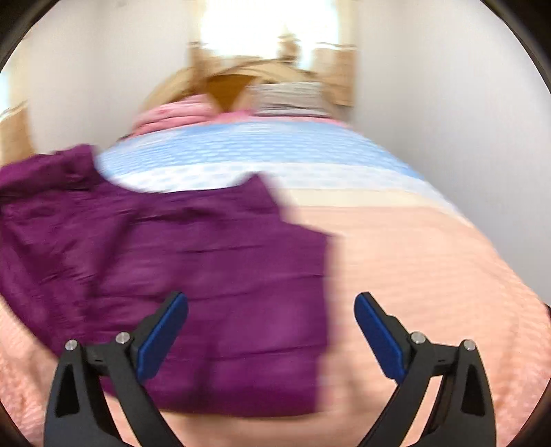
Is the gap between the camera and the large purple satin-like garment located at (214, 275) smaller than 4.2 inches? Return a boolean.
false
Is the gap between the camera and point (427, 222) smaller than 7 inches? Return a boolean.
false
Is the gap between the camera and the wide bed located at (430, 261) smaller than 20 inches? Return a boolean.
true
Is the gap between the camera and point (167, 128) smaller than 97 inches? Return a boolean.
true
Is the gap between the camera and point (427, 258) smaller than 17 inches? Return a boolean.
true
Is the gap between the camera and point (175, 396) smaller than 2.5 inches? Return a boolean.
false
